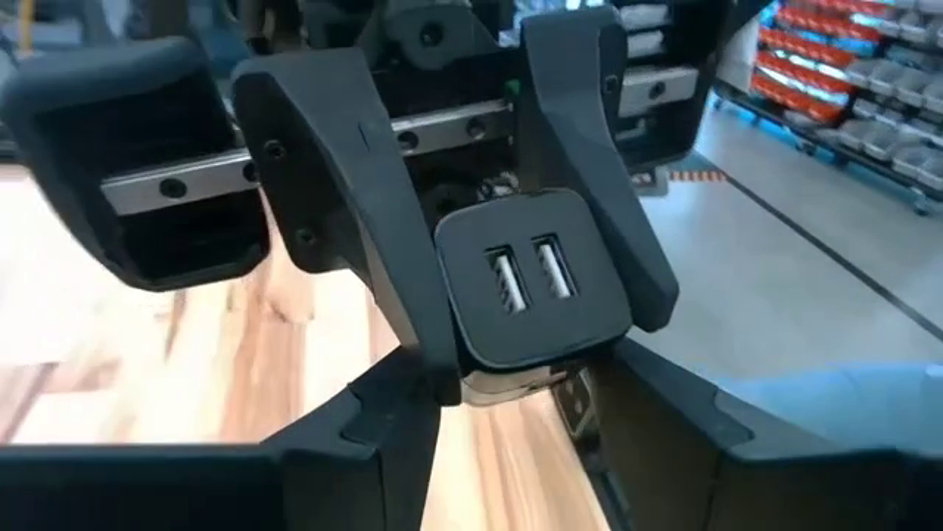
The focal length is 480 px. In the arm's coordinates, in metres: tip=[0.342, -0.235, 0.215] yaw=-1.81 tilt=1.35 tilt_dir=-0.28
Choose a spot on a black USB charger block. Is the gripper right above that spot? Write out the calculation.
Black USB charger block: pixel (531, 295)
Spot straight below the gripper: (519, 352)
Offset right in the image ≈ -0.005 m, ignoring height (the point only appears right of the landing spot because of the viewpoint)
Offset up in the image ≈ -0.015 m, ignoring height (the point only appears above the landing spot because of the viewpoint)
Image right, in the arm's axes = (cos(yaw), sin(yaw)) = (cos(-1.81), sin(-1.81)) = (-0.237, -0.972)
Image up, in the arm's axes = (-sin(yaw), cos(yaw)) = (0.972, -0.237)
Move = offset right × image right + offset up × image up = -0.005 × (-0.237, -0.972) + (-0.015) × (0.972, -0.237) = (-0.013, 0.008) m
New position = tip + move = (0.342, -0.235) + (-0.013, 0.008) = (0.329, -0.227) m
Distance to move = √((-0.013)² + 0.008²) = 0.015 m
Lined up (within 0.02 m)? 0.015 < 0.02, so yes
